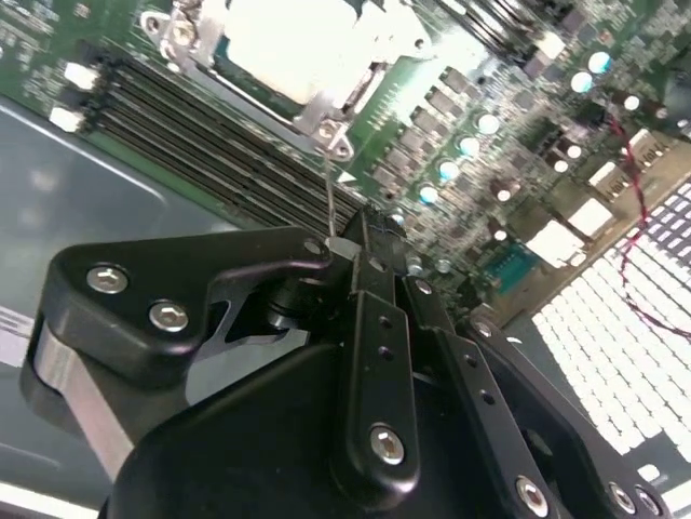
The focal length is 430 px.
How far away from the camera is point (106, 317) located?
0.065 meters

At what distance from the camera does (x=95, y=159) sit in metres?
0.193

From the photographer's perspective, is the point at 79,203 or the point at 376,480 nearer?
the point at 376,480

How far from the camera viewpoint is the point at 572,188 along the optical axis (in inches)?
7.87

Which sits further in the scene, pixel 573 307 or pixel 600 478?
pixel 573 307

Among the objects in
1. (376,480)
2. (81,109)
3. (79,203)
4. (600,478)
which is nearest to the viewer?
(376,480)

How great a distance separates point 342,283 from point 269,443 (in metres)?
0.057

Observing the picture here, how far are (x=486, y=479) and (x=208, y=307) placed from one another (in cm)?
5.4

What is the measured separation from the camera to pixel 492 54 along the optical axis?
18.0cm

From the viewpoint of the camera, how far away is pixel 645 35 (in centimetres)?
17.8

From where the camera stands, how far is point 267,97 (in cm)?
18.5

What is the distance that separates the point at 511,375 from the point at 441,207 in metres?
0.127

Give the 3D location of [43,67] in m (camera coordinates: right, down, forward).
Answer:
(-0.127, -0.081, 0.180)

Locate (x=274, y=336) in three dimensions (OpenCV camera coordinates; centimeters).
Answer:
(-1.8, 2.0, 11.0)

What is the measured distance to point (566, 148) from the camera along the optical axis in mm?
192

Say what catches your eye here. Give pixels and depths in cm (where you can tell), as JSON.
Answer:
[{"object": "thin wire locking lever", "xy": [329, 189]}, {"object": "silver cpu cover", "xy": [323, 107], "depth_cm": 18.5}]

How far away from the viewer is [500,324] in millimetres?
222

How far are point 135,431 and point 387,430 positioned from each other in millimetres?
37
